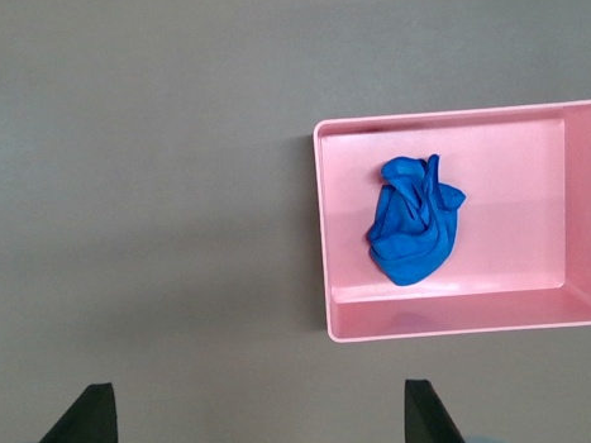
**Please determine how far apart the spot at pixel (399, 238) and the spot at pixel (144, 161) are.
(A) 32.8 cm
(B) 17.6 cm
(C) 61.0 cm
(D) 113.5 cm**
A

**Please determine how far apart the spot at pixel (252, 363) and the spot at pixel (134, 14) are.
(A) 46.4 cm
(B) 86.4 cm**
A

**Please determine how far apart the spot at pixel (394, 322) and the spot at pixel (424, 179) are.
(A) 17.2 cm
(B) 32.8 cm**
A

